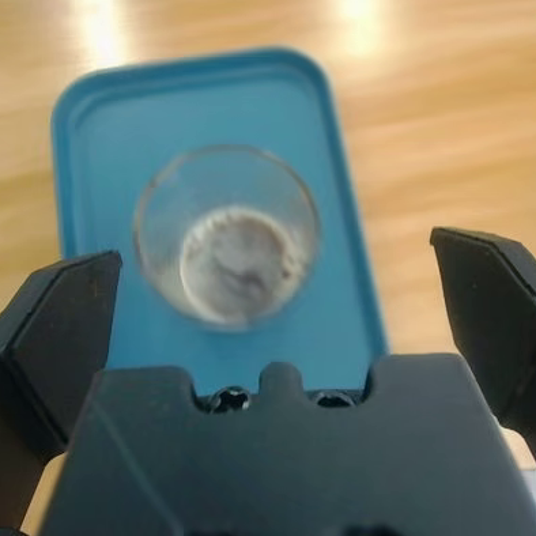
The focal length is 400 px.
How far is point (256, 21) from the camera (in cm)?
26.5
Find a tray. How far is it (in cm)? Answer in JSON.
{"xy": [124, 123], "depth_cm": 24.9}
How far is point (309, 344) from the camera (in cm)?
22.5
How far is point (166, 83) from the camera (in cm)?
25.4
